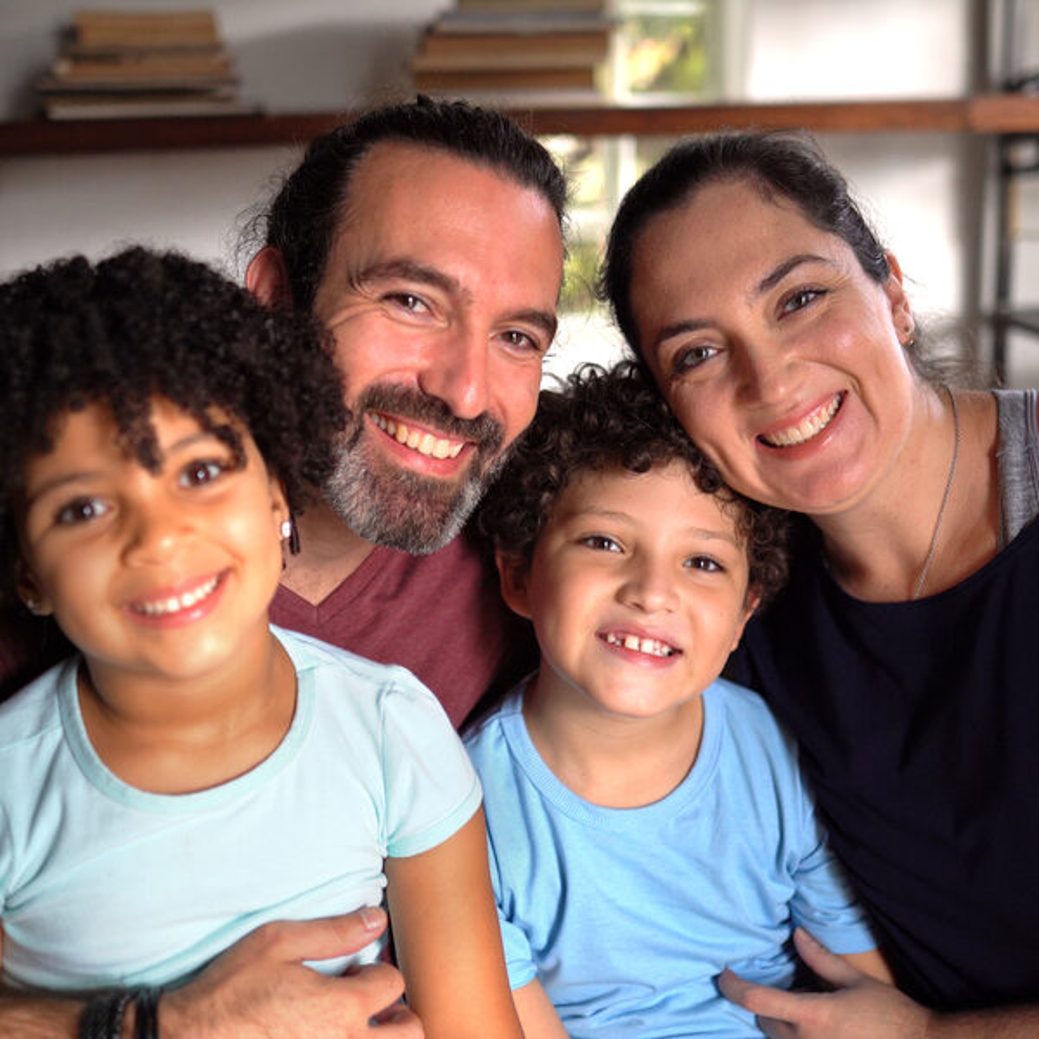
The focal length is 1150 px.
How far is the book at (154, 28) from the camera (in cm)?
292.2
